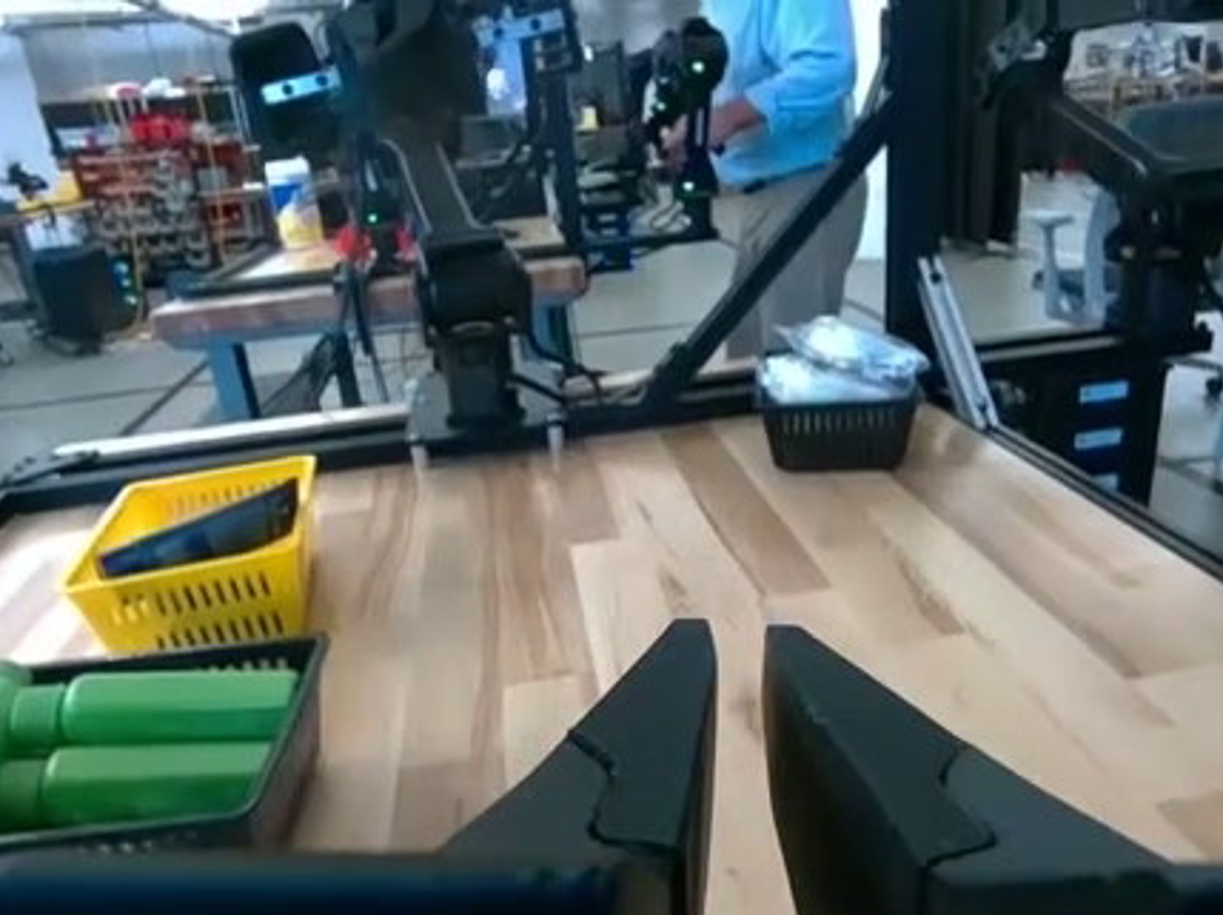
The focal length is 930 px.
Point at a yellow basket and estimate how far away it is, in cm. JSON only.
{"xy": [226, 600], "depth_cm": 46.5}
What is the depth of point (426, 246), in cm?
68.6
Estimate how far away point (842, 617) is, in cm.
46.4
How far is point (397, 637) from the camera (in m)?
0.483
